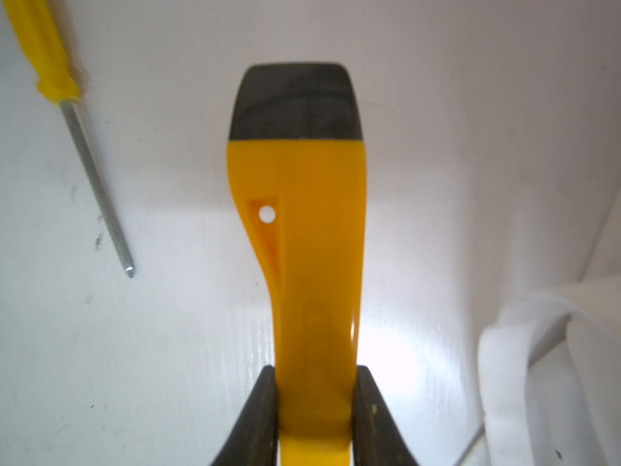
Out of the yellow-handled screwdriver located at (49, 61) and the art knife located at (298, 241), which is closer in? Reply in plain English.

Of the yellow-handled screwdriver located at (49, 61) and the art knife located at (298, 241), the lower depth value goes to the art knife.

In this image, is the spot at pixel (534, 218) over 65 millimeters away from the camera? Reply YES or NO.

YES

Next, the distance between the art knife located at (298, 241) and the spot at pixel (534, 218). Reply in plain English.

The segment joining the art knife located at (298, 241) and the spot at pixel (534, 218) has a length of 167 millimeters.

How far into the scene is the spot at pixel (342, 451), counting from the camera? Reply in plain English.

The depth of the spot at pixel (342, 451) is 84 millimeters.

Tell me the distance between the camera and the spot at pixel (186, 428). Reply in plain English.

The camera depth at the spot at pixel (186, 428) is 183 millimeters.

